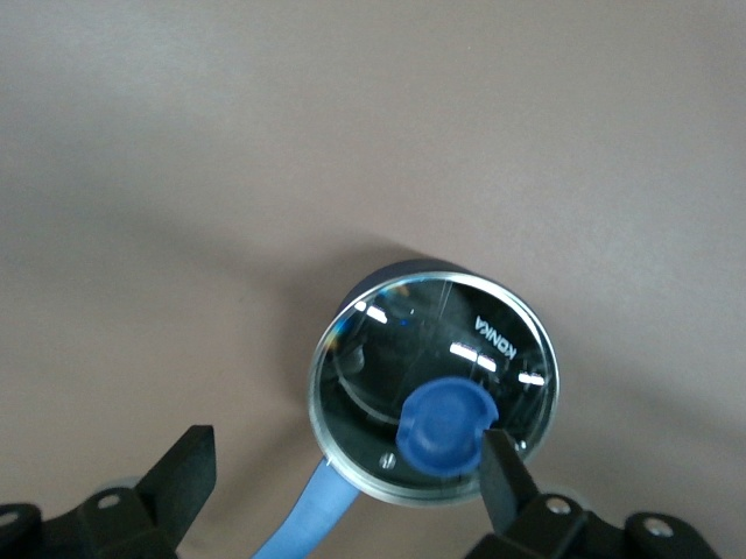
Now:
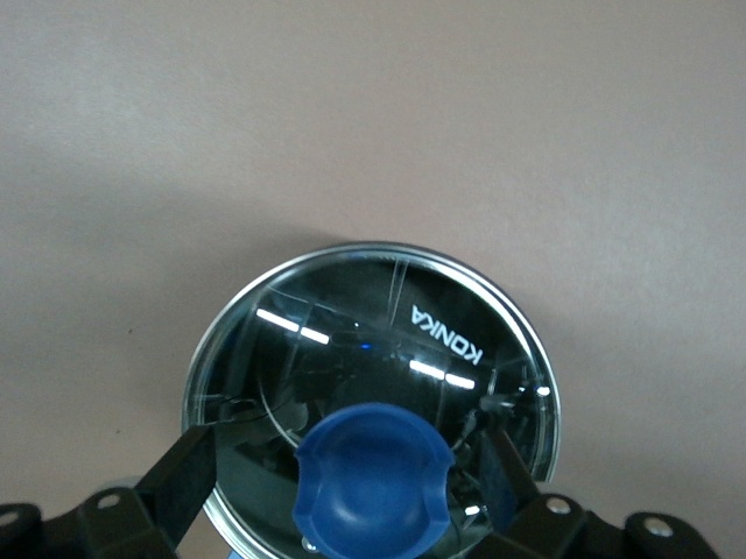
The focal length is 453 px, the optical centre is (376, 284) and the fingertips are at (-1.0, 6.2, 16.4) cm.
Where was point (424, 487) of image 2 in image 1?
[475, 430]
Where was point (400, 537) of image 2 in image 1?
[461, 456]
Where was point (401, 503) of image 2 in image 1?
[460, 438]
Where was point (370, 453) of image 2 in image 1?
[449, 406]
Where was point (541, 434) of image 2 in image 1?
[543, 408]
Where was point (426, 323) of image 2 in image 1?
[483, 328]
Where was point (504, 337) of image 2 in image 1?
[530, 342]
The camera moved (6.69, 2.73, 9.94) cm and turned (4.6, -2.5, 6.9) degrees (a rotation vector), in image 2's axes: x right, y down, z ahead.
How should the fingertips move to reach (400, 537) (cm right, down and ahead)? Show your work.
Same point in image 1: (461, 456)
Lens distortion: small
Without the rotation = (461, 456) rotated by (-4.6, 2.5, -6.9) degrees = (508, 488)
Parallax in x = 508 - 400 = 108 px
Pixels from centre = 508 - 376 = 132 px
Depth = (focal length * move right - pixels from centre * move ahead) / parallax = (453 * 6.69 - 132 * 9.94) / 108 = (3030.57 - 1312.08) / 108 = 1718.49 / 108 = 15.9 cm
Right of the camera = (x - centre x) * depth / focal length = (400 - 376) * 15.9 / 453 = 0.8 cm
Down from the camera = (y - centre y) * depth / focal length = (537 - 284) * 15.9 / 453 = 8.9 cm
From the fingertips = (right, down, depth) - fingertips = (0.8, 8.9, 15.9) - (-1.0, 6.2, 16.4) = (1.8, 2.7, -0.5) cm
Between the fingers? no
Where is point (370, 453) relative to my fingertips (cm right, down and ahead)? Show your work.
Same point in image 1: (449, 406)
Lens distortion: small
Without the rotation = (449, 406) rotated by (-4.6, 2.5, -6.9) degrees = (488, 436)
Parallax in x = 488 - 370 = 118 px
Pixels from centre = 488 - 376 = 112 px
Depth = (focal length * move right - pixels from centre * move ahead) / parallax = (453 * 6.69 - 112 * 9.94) / 118 = (3030.57 - 1113.28) / 118 = 1917.29 / 118 = 16.2 cm
Right of the camera = (x - centre x) * depth / focal length = (370 - 376) * 16.2 / 453 = -0.2 cm
Down from the camera = (y - centre y) * depth / focal length = (453 - 284) * 16.2 / 453 = 6.0 cm
From the fingertips = (right, down, depth) - fingertips = (-0.2, 6.0, 16.2) - (-1.0, 6.2, 16.4) = (0.8, -0.2, -0.2) cm
Between the fingers? yes
